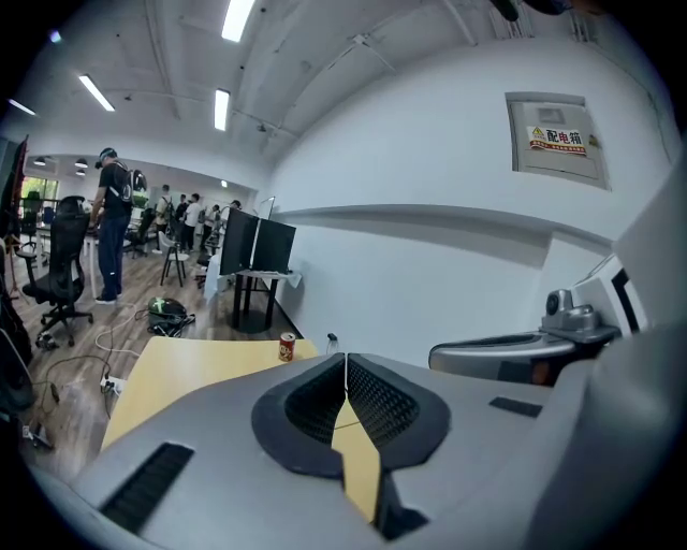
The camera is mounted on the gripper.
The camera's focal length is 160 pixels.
<question>Does this frame include the can?</question>
<answer>Yes</answer>
<question>The spot at (333,242) is how far from the camera? A rough figure will do.</question>
<answer>The spot at (333,242) sits about 155 centimetres away.</answer>
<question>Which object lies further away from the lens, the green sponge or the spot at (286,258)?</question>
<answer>I can't spot any green sponge.</answer>
